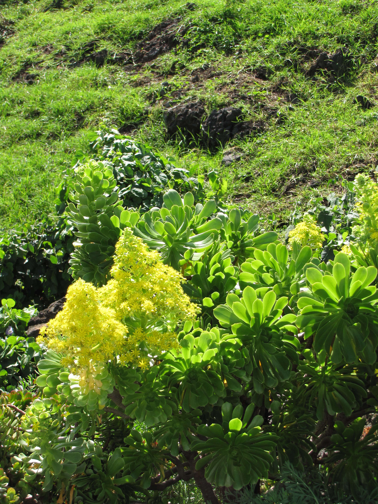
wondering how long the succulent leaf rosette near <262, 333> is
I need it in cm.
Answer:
Roughly 21.3 centimetres.
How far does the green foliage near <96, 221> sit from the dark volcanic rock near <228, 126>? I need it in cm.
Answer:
Roughly 192.3 centimetres.
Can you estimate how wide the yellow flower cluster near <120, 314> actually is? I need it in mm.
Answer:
Roughly 301 millimetres.
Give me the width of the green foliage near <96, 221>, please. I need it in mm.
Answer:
Roughly 162 millimetres.
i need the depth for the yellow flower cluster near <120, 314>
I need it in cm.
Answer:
Roughly 132.2 centimetres.
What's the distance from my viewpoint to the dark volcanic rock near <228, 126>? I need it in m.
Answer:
Roughly 3.353 metres.
